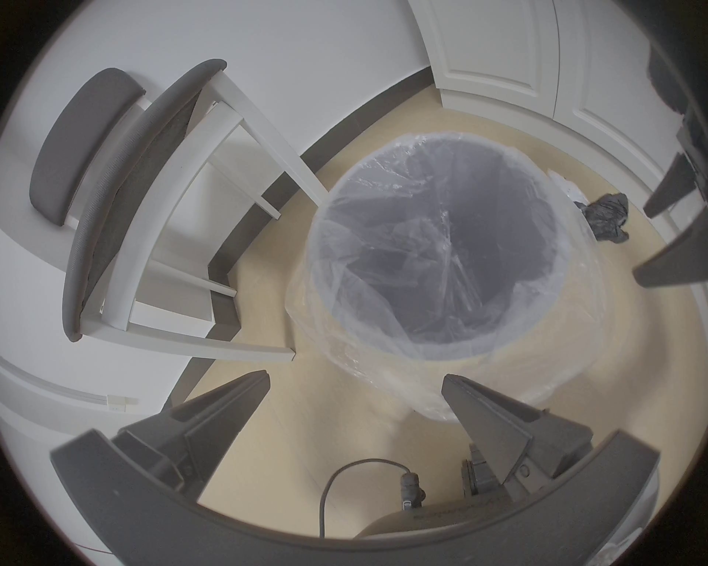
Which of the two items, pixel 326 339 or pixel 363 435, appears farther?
pixel 326 339

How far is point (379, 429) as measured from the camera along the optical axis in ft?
1.004

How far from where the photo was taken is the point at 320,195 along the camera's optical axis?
326 millimetres

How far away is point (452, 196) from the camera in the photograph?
0.199m

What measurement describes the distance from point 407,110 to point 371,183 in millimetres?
725

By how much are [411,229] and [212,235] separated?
2.231ft

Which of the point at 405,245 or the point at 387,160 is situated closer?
the point at 387,160

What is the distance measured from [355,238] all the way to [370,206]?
42mm

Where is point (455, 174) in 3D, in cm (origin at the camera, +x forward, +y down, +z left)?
(17.9, -12.2, -11.5)

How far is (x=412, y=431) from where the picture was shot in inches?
11.10

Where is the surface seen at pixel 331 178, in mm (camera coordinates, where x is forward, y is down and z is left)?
(608, -366, 76)

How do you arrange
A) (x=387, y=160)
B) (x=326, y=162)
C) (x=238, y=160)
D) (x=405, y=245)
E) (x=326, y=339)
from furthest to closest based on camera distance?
(x=326, y=162) > (x=238, y=160) > (x=326, y=339) > (x=405, y=245) > (x=387, y=160)

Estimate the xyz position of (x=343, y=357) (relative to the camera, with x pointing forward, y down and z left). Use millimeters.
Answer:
(384, 156, 21)

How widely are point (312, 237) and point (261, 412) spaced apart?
20.33 inches

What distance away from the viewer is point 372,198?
20.2 cm

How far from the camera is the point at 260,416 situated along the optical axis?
428 millimetres

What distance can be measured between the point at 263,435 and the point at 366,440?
310 millimetres

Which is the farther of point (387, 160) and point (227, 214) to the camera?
point (227, 214)

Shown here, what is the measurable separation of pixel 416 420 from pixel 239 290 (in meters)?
0.664

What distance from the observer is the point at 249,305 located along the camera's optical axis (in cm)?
57.8

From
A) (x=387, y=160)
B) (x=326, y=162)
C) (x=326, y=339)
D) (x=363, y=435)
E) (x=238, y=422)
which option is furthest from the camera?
(x=326, y=162)

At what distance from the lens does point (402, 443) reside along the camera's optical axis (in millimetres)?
280

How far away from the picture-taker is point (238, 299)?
616 millimetres
